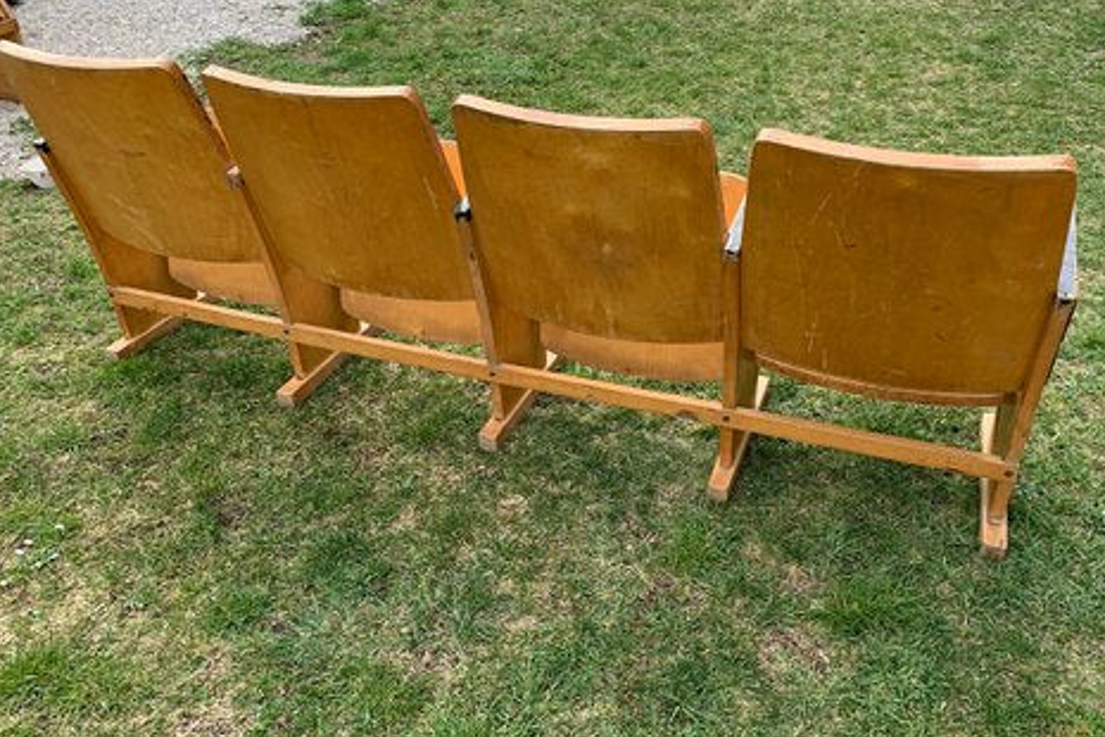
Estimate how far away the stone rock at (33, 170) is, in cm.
401.2
